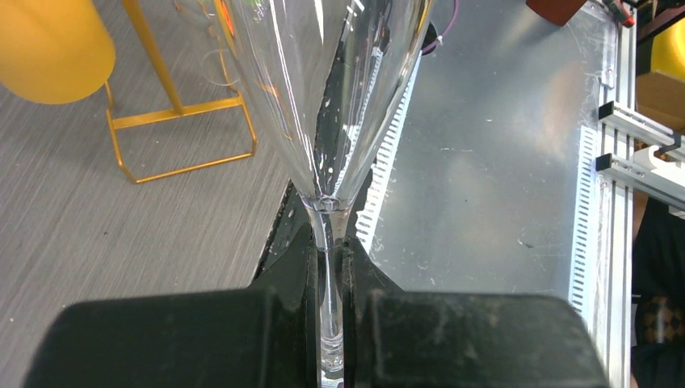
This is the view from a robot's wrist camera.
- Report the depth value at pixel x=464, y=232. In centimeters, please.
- ~52.4 centimeters.
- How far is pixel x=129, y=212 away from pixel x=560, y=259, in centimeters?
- ~62.8 centimeters.
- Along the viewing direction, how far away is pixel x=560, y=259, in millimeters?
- ~560 millimeters.
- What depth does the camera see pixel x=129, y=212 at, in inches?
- ~16.2 inches.
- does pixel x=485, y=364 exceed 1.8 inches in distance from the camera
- No.
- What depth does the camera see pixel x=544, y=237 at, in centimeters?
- ~56.3 centimeters.
